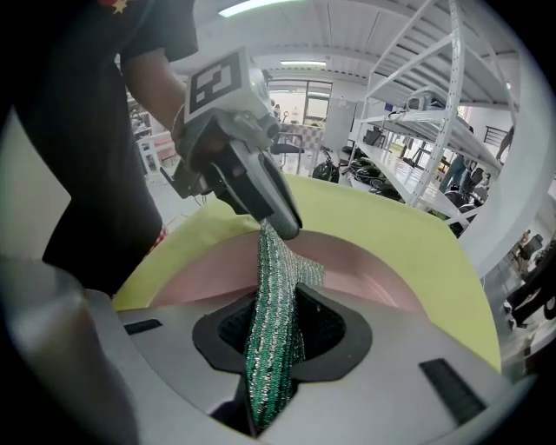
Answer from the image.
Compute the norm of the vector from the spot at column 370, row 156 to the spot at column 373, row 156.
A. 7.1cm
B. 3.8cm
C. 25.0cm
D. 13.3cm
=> A.
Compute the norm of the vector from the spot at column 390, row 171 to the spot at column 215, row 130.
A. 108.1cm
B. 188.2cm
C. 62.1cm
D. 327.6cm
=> A.
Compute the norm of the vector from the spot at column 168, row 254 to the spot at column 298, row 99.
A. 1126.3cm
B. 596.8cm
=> B.
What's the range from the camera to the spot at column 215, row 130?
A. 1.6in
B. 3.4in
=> B.
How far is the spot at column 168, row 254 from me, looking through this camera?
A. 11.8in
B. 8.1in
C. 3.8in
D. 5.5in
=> D.
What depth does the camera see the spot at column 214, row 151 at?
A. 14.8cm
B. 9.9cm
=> B.
